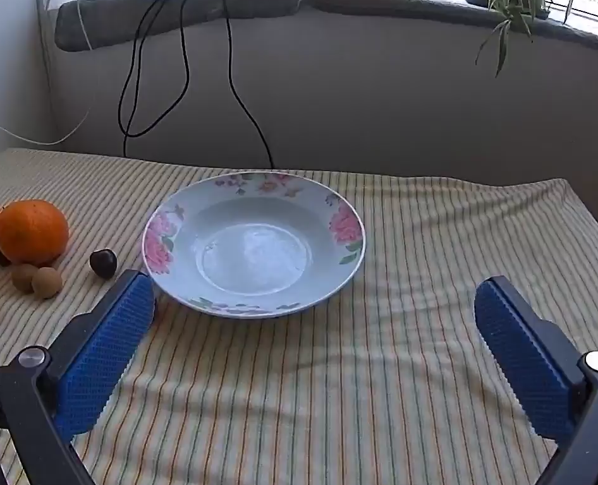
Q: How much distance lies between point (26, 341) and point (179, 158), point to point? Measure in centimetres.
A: approx. 43.4 cm
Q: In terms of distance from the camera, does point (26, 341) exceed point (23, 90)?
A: no
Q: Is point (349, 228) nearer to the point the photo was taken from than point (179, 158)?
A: yes
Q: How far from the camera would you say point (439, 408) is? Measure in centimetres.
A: approx. 22.2 cm
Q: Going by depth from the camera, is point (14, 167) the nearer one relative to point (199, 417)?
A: no
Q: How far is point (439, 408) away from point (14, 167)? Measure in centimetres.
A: approx. 56.8 cm
